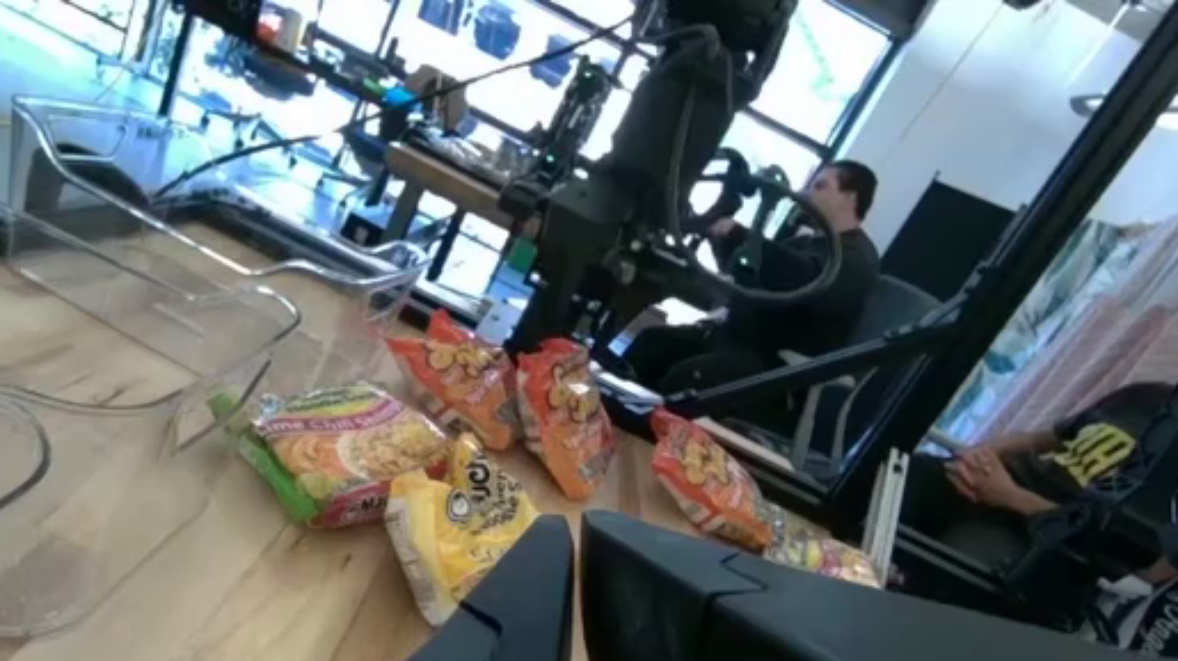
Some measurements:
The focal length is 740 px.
In a camera coordinate system whose z axis points into the scene, would the yellow Maruchan packet near (458, 518) sit at a higher z than the red-orange packet near (566, 419)? no
Which fits the blank to make this true, closer to or farther from: 'the yellow Maruchan packet near (458, 518) is ___ the camera than the red-orange packet near (566, 419)'? closer to
